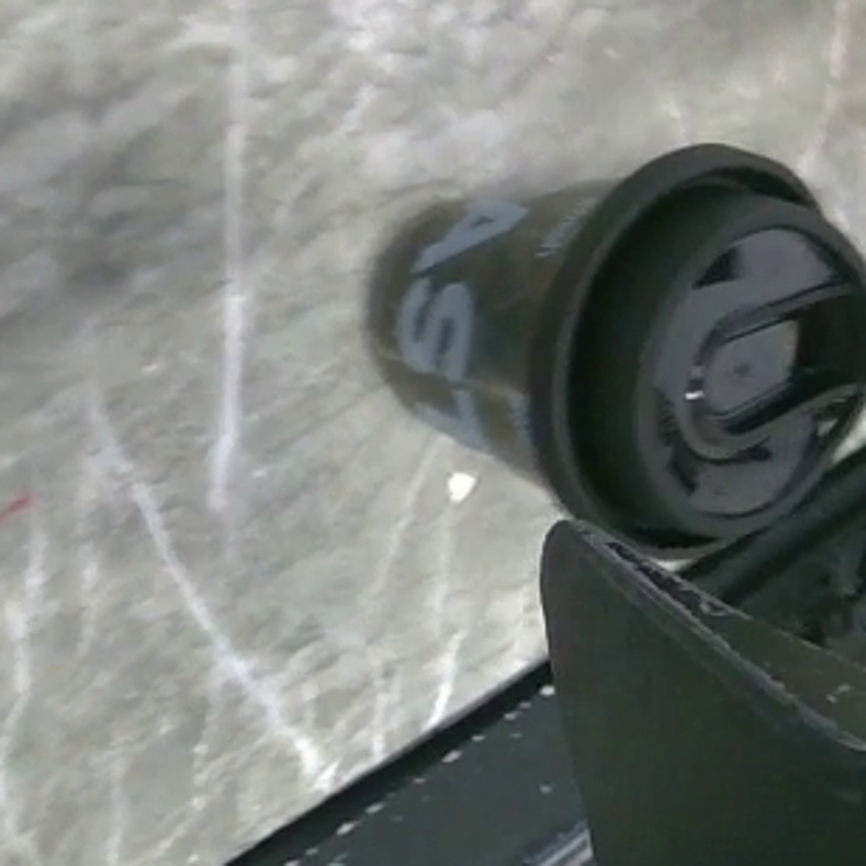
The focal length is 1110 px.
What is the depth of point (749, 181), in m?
0.230
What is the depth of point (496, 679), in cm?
35.8
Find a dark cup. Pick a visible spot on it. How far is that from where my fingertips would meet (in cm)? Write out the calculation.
Where the fingertips would meet: pixel (227, 540), depth ≈ 14.9 cm
Dark cup: pixel (653, 338), depth ≈ 21.3 cm
Ahead = object depth - fingertip depth = 21.3 - 14.9 = 6.4 cm
Right of the fingertips ≈ 8.0 cm
Down from the fingertips ≈ -3.1 cm
Distance = √(ahead² + right² + down²) = √(6.4² + 8.0² + (-3.1)²) = 10.7 cm
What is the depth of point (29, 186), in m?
0.257
